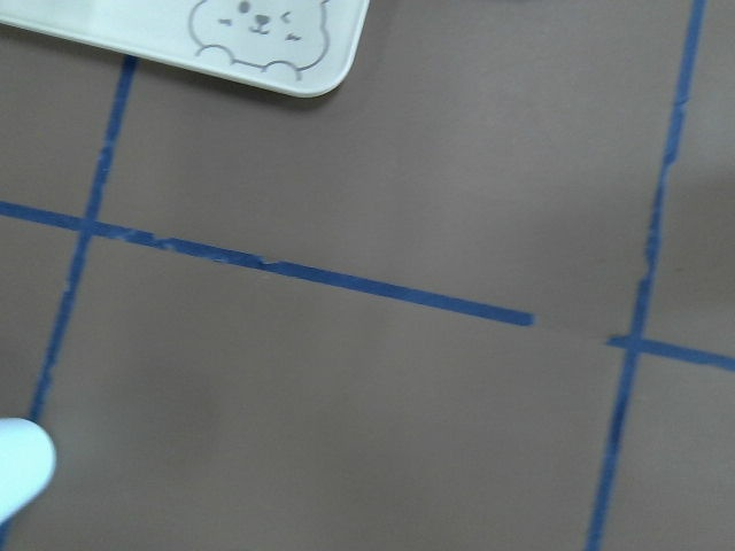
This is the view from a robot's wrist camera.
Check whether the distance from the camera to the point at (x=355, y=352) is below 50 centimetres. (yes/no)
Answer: Yes.
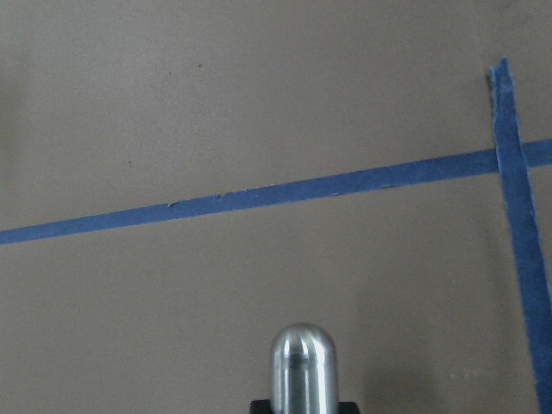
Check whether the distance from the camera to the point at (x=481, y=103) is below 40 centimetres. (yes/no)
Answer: Yes.
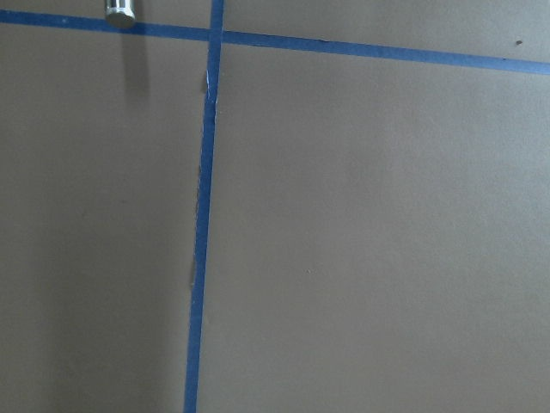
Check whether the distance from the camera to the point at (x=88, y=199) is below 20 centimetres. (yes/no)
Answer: No.
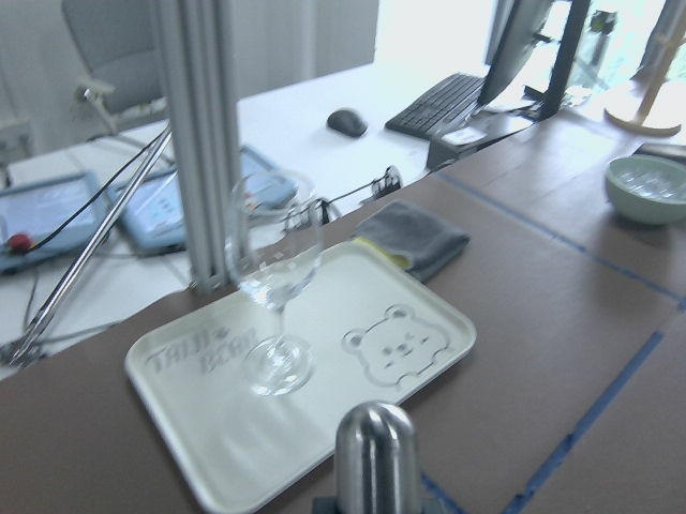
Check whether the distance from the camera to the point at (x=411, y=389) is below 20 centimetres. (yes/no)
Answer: No.
